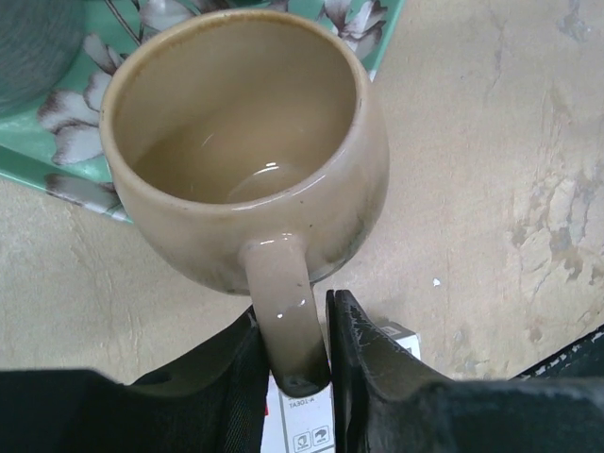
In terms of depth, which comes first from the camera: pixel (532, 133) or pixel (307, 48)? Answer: pixel (307, 48)
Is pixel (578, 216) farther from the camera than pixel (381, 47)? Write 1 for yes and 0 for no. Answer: 1
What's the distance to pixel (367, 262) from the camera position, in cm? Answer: approx. 25 cm
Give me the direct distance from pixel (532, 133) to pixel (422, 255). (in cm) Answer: approx. 13 cm
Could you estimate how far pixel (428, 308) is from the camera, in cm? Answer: approx. 27 cm
